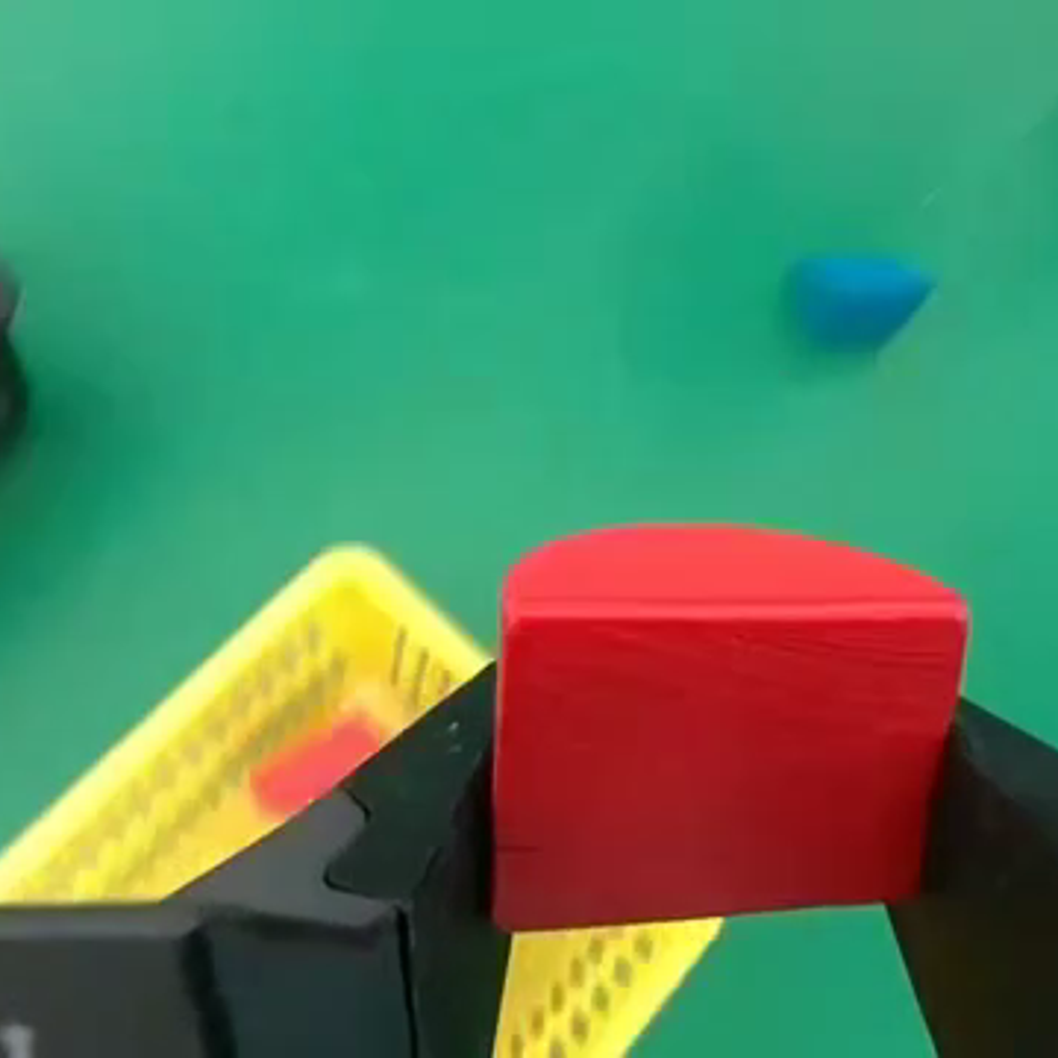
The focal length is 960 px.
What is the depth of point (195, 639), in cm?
24.5
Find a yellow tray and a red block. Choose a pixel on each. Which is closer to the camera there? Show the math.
Yellow tray: pixel (157, 812), depth ≈ 19.5 cm
Red block: pixel (730, 659), depth ≈ 7.6 cm
Compare the depths: 7.6 < 19.5
Closer: red block
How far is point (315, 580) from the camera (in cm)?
19.5
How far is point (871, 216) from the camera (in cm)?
31.6
